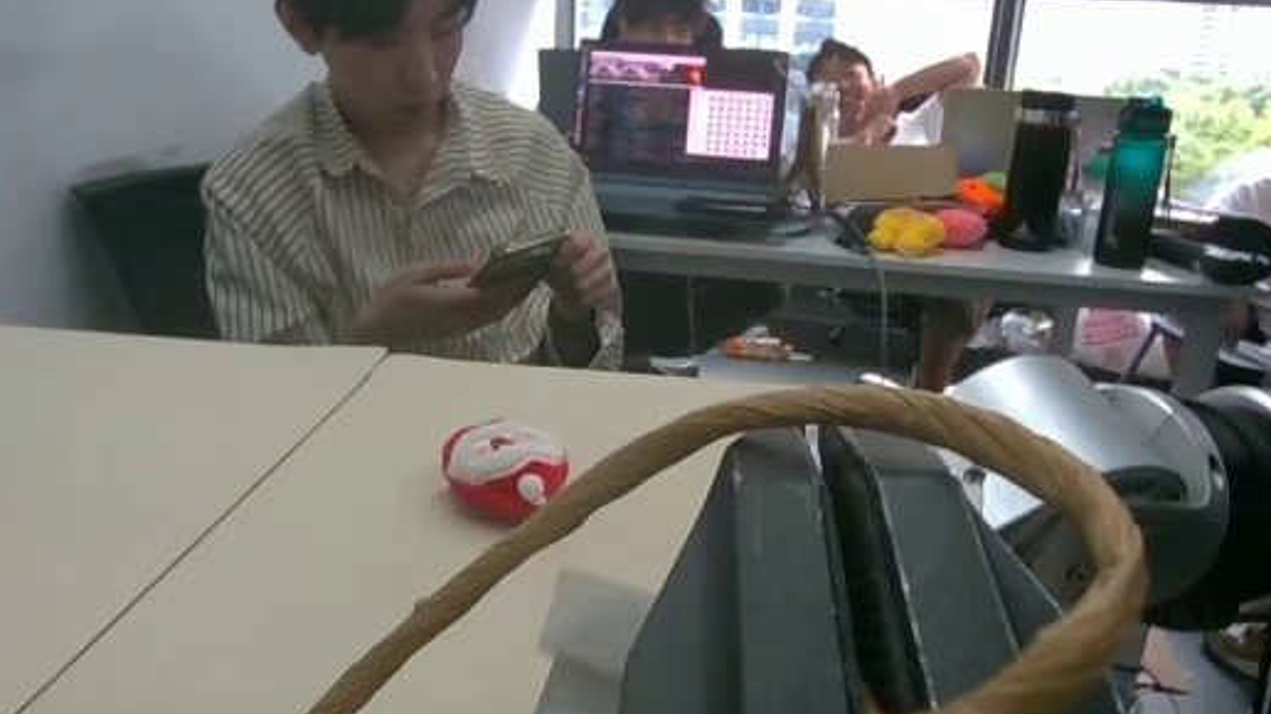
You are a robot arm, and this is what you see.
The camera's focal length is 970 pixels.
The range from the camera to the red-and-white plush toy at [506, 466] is 53.1cm.
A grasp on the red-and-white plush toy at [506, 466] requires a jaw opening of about 6.8cm.
